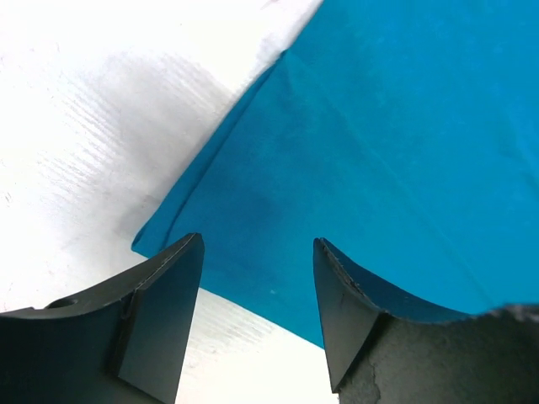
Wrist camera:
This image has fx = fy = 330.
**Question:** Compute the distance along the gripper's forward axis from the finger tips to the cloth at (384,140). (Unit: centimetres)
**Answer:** Approx. 7.7 cm.

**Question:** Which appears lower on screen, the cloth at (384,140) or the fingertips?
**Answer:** The fingertips.

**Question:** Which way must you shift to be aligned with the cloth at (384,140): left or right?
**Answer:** right

